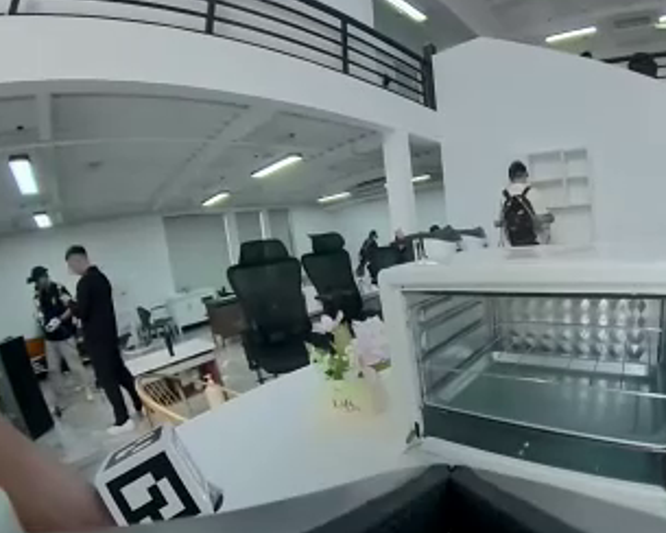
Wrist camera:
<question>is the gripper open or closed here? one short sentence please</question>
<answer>i can't tell for sure, since only a dark part shows at the bottom edge and no clear jaws are visible.</answer>
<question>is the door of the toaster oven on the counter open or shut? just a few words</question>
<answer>looks shut</answer>
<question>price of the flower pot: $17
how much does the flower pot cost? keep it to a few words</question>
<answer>$17</answer>
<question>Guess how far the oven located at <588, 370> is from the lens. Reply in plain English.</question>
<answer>Estimated at 0.37 metres.</answer>
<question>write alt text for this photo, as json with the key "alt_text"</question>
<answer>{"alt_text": "a bright white room with a countertop appliance, a small pot of flowers, black office chairs and several people in the background"}</answer>
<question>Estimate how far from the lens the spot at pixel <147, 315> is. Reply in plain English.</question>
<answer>6.02 metres, roughly.</answer>
